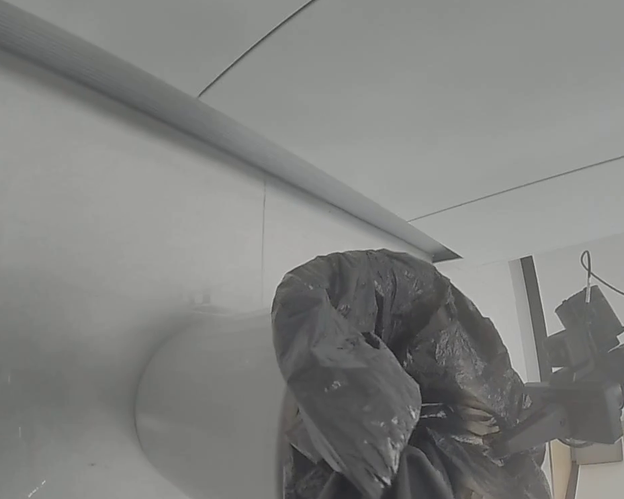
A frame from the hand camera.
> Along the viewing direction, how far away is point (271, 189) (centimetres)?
53.8
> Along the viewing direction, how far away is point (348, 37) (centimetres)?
25.4
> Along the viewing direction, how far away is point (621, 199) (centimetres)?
46.7
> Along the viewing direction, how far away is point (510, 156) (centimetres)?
39.5
